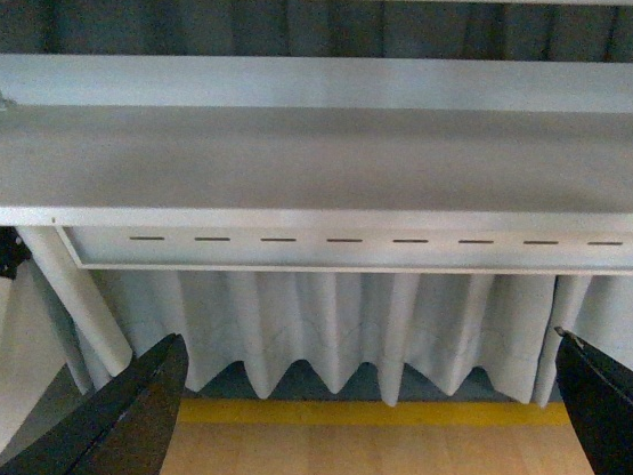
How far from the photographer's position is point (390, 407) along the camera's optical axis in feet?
2.689

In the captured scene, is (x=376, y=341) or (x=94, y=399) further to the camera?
(x=376, y=341)

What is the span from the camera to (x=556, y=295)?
0.711 m

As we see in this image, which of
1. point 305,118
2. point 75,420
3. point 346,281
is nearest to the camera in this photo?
point 75,420

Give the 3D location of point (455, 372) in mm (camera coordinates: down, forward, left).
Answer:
(237, 792, -244)

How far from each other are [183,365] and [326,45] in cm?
55.3

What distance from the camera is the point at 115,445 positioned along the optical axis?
71mm

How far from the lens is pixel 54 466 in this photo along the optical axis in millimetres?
63

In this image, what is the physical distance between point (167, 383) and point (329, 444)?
0.763 m

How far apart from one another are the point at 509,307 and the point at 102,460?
2.480ft

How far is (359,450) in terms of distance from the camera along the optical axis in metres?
0.767

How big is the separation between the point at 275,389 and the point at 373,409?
0.619 feet

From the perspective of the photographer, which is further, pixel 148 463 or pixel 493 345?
pixel 493 345

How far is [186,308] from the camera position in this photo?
0.750 m

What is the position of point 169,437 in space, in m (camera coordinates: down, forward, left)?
(0.040, 0.091, 0.029)

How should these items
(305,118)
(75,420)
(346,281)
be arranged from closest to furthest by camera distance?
(75,420) → (305,118) → (346,281)

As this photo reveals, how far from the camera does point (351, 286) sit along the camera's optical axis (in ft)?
2.437

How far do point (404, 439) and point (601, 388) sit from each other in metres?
0.781

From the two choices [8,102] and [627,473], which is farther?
[8,102]

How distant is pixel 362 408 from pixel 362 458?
0.093 m

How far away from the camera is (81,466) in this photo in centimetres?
6.4

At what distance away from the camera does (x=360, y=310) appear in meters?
0.780

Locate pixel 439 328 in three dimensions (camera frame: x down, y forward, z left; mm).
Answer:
(162, 808, -220)
